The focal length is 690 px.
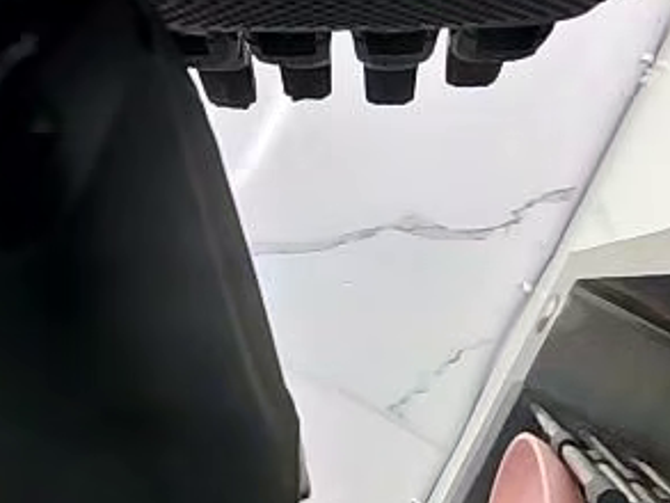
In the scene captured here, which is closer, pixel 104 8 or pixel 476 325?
pixel 104 8

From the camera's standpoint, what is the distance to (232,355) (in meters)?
0.065

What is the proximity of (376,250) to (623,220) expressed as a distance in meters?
0.201

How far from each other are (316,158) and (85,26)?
556 millimetres

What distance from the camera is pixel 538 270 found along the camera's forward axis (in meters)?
0.575

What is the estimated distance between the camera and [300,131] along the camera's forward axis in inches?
23.94

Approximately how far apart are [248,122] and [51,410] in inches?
22.71

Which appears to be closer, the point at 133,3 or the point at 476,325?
the point at 133,3

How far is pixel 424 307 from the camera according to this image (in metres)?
0.588

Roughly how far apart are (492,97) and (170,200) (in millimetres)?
561

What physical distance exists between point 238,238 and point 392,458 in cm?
54.9

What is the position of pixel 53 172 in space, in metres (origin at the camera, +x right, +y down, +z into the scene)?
(-0.021, -0.006, 0.050)

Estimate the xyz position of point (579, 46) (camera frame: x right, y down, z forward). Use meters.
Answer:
(0.207, -0.174, 0.575)

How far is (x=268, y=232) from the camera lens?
0.609 meters

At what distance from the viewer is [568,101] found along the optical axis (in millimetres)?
575

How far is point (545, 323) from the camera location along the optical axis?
0.451 meters

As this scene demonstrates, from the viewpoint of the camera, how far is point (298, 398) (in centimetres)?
60.1

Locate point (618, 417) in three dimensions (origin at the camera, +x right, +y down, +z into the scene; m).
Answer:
(0.168, 0.098, 0.413)

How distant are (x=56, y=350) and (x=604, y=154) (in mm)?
580

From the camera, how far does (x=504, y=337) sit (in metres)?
0.578
